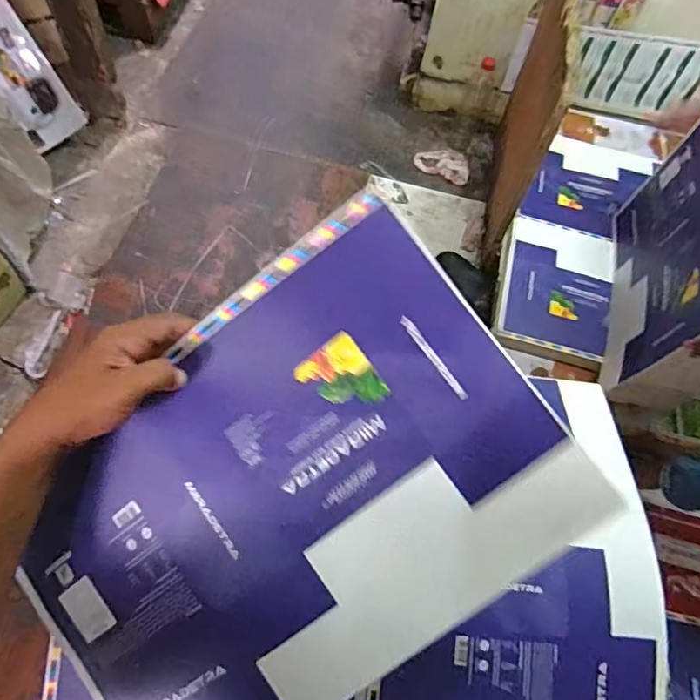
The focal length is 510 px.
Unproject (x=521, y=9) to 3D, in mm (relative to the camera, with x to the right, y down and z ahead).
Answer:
(376, -755, 1192)

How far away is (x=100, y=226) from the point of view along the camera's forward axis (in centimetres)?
114.4

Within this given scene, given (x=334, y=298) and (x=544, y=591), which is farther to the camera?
(x=544, y=591)

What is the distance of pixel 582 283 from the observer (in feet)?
3.38

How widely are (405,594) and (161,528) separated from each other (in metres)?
0.20

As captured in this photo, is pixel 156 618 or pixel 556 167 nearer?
pixel 156 618

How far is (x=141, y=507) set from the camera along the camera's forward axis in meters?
0.39

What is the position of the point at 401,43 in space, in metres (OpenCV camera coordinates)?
(0.146, -0.893, 1.537)

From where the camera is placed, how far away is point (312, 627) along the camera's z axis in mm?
369

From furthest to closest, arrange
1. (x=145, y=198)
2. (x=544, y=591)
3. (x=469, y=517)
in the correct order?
1. (x=145, y=198)
2. (x=544, y=591)
3. (x=469, y=517)

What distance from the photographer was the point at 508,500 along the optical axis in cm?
36.8

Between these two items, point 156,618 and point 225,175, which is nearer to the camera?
point 156,618

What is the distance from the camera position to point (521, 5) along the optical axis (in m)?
1.19

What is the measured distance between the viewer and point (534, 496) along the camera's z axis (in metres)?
0.36

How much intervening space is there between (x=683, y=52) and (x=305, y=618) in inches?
56.89

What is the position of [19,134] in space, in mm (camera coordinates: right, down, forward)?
(-656, -425, 980)

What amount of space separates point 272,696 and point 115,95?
132.2cm

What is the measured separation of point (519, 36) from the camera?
4.041 feet

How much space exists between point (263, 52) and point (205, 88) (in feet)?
0.76

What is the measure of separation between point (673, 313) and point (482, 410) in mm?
578

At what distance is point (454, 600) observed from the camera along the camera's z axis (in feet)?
1.20

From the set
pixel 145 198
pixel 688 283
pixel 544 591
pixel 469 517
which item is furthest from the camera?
pixel 145 198

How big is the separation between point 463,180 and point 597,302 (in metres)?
0.49
